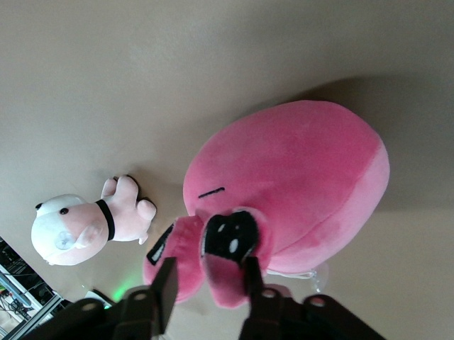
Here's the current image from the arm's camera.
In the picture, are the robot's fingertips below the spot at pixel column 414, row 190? Yes.
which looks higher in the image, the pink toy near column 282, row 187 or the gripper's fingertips The pink toy near column 282, row 187 is higher in the image.
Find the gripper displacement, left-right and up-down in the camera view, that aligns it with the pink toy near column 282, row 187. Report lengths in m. Shift it 0.045 m to the right and 0.048 m up.
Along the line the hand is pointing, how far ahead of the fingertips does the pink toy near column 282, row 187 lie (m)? Roughly 0.014 m.
